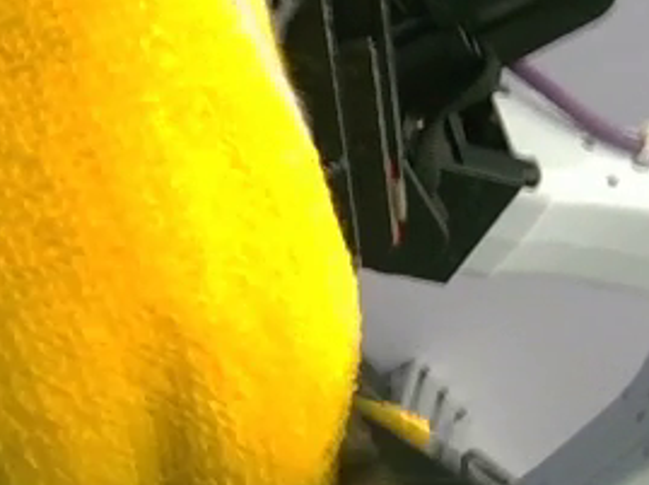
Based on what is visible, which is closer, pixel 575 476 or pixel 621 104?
pixel 575 476

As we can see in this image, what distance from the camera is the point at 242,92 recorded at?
0.306ft

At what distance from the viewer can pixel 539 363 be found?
96.6 cm

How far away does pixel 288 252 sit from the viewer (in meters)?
0.094

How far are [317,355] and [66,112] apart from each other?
0.034 meters

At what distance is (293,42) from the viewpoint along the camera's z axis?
20.6 cm

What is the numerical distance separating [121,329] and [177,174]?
1.5 centimetres

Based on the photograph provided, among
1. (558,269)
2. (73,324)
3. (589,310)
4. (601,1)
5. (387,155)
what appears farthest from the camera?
(589,310)

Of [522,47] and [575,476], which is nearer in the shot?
[522,47]

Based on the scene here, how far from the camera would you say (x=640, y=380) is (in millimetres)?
533

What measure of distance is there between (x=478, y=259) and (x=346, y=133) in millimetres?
152

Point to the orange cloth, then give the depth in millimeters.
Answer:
(59,249), 83 millimeters

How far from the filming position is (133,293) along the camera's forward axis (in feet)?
0.280

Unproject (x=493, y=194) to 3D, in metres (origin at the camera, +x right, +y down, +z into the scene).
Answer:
(0.057, -0.017, 0.335)

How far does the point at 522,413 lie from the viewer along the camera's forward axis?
99.6 cm

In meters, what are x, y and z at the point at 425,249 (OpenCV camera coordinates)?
(0.034, 0.002, 0.332)

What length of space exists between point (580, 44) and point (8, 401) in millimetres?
767

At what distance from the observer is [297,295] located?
94 millimetres
